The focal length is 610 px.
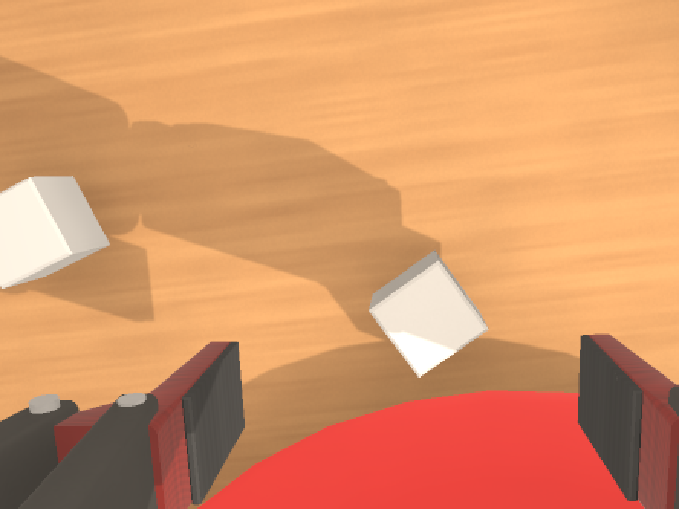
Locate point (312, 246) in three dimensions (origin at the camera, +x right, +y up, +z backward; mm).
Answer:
(-8, 2, -184)

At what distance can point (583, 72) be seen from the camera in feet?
0.555

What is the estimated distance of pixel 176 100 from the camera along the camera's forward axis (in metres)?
0.182

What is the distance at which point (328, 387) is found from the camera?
19.0cm

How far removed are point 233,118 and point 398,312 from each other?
7.5 cm

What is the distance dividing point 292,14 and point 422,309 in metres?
0.091

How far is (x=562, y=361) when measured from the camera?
7.12 inches

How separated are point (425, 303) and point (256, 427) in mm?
73

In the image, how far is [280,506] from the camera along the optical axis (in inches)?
6.95

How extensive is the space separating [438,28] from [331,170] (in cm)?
5.0

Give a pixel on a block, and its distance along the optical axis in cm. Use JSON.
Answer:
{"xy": [427, 314], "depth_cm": 16.0}

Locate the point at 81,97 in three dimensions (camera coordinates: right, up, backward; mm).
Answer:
(-76, 46, -185)

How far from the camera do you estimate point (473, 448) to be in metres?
0.170

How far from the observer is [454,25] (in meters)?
0.171

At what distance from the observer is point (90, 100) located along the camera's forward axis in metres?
0.185
